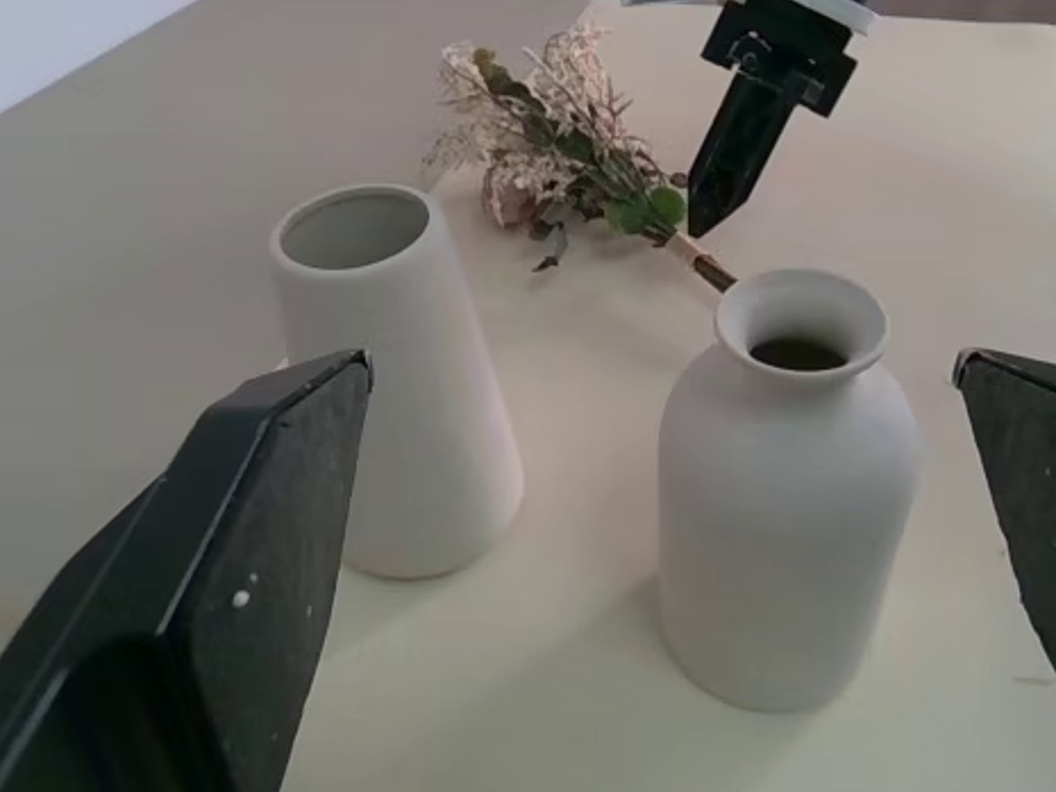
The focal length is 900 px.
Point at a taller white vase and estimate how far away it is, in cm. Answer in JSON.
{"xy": [366, 268], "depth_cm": 26.5}
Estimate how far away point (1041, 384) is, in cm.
8.7
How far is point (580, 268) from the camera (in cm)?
49.0
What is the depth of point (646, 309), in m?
0.46
